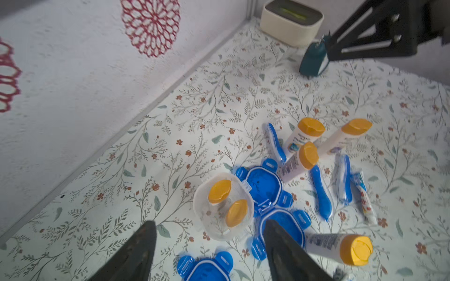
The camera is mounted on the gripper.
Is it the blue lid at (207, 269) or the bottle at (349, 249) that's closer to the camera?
The bottle.
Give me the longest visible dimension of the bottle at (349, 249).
109mm.
